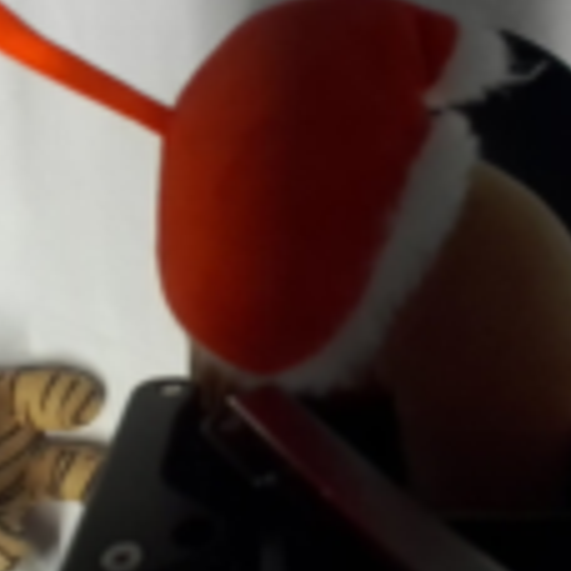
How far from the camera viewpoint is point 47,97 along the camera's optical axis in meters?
0.268

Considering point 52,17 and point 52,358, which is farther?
point 52,358

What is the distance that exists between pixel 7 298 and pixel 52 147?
7.6cm

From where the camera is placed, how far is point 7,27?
0.259 metres

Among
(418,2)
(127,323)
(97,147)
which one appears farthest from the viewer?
(127,323)

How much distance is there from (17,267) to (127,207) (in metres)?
0.061

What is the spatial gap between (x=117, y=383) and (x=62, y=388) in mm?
27

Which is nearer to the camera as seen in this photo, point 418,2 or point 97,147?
point 418,2

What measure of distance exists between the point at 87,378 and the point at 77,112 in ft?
0.409

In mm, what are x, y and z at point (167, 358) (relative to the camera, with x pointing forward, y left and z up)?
(302, 58, -36)

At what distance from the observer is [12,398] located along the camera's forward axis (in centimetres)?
29.0

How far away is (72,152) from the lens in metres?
0.275

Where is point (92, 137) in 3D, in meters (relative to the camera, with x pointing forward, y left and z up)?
(0.273, 0.085, 0.066)

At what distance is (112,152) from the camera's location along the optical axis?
0.900ft

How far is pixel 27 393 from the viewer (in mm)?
289

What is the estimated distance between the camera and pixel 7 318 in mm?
299

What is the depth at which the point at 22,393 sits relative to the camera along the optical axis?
0.289 meters

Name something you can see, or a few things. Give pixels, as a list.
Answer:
- potato (503,338)
